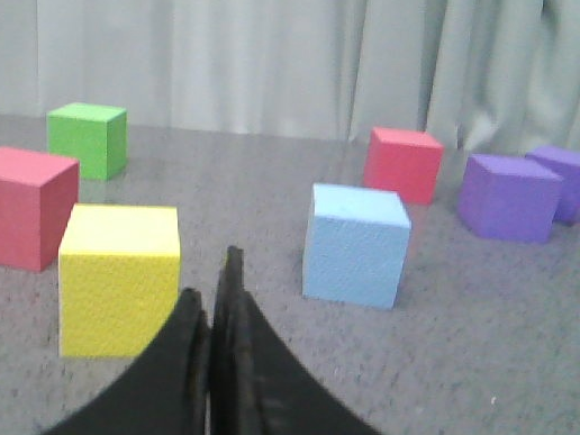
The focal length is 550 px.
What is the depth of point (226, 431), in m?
0.09
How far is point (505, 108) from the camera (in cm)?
79.3
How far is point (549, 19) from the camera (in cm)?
76.6
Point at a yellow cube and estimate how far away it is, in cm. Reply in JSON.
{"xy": [119, 254], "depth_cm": 27.2}
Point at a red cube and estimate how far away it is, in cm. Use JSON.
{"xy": [16, 195], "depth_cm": 35.2}
